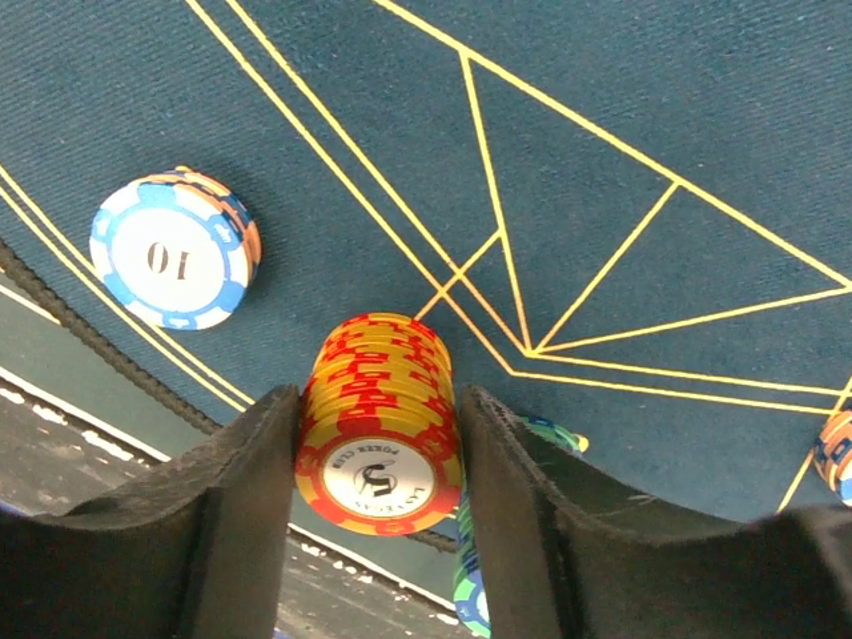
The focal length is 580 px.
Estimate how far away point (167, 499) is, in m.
0.078
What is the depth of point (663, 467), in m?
0.189
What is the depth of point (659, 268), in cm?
15.2
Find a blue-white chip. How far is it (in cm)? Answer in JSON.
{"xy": [172, 260], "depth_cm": 14.4}
